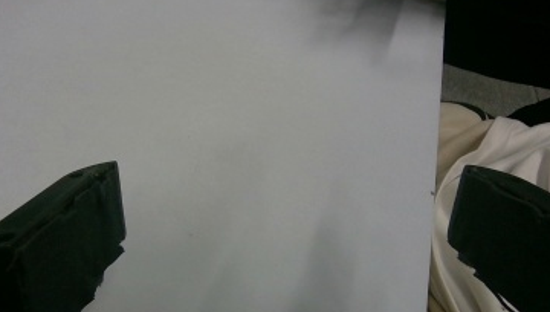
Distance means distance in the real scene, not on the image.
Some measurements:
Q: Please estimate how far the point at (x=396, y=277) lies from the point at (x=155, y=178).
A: 12.7 centimeters
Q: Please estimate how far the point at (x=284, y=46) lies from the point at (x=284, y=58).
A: 1.8 centimeters
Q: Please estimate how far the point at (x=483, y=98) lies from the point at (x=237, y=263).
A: 154.8 centimeters
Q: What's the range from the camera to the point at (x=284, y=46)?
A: 27.1 centimeters
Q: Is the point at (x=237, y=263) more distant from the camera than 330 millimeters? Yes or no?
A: no
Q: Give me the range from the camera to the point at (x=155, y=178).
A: 16.7 centimeters
